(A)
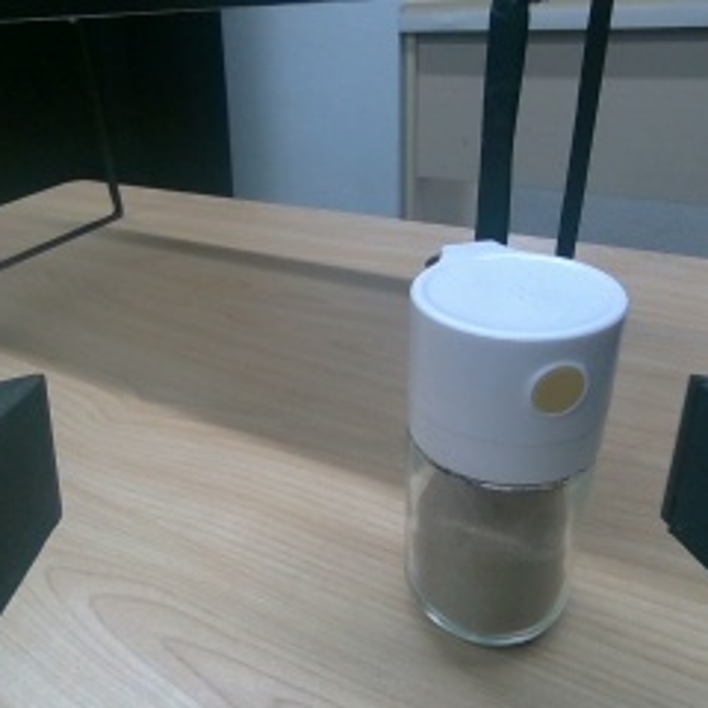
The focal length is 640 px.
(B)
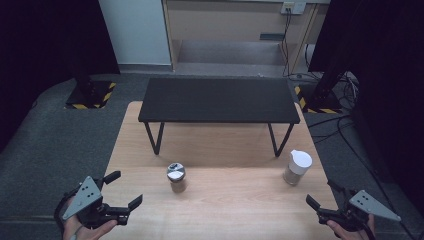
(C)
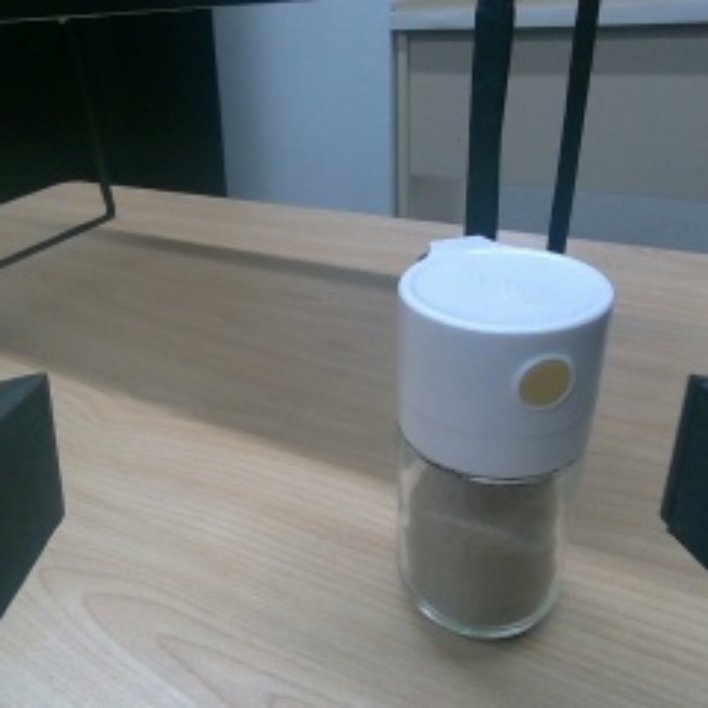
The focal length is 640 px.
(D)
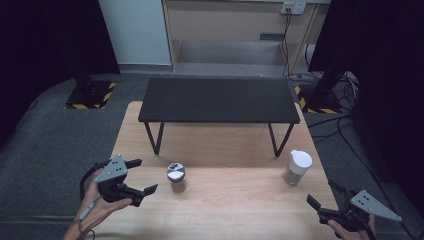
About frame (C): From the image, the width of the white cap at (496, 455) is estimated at 69mm.
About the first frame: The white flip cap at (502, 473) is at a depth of 223mm.
